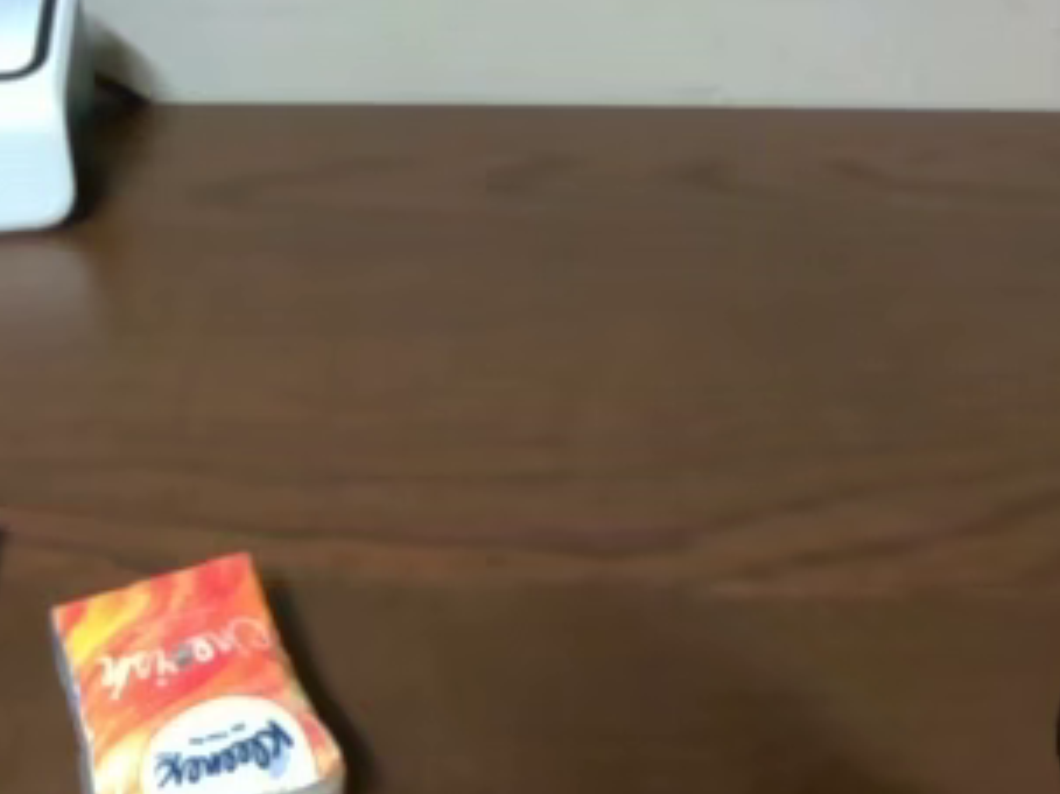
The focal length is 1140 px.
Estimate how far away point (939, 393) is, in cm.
39.1
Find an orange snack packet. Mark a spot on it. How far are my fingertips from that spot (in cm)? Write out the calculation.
Where the fingertips would meet: pixel (473, 734), depth: about 9.5 cm
Orange snack packet: pixel (211, 753), depth: about 24.2 cm
Ahead = object depth - fingertip depth = 24.2 - 9.5 = 14.7 cm
Right of the fingertips: about -5.6 cm
Down from the fingertips: about 5.8 cm
Distance = sqrt(ahead^2 + right^2 + down^2) = sqrt(14.7^2 + (-5.6)^2 + 5.8^2) = 16.8 cm
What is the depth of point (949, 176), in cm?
52.5
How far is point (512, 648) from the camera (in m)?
0.302
